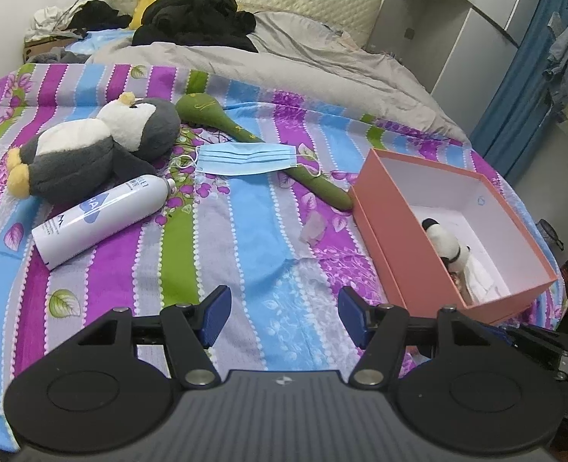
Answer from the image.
| the striped bedspread at pixel <248, 230> depth from viewpoint | 43 cm |
| the rigid coral cardboard box at pixel <393, 238> camera range | 40 cm |
| deeper object, the smooth white cylindrical bottle at pixel <103, 221> vs the long green club-shaped plush at pixel <204, 112> | the long green club-shaped plush |
| the spot at <151, 94> distance from lens | 58 cm |
| closer to camera (the pleated blue face mask at pixel <248, 159> vs the fuzzy grey-and-white penguin plush at pixel <95, 150>) | the fuzzy grey-and-white penguin plush |
| the spot at <119, 131> camera distance | 38 cm |
| closer: the spot at <167, 116> or the spot at <49, 260> | the spot at <49, 260> |
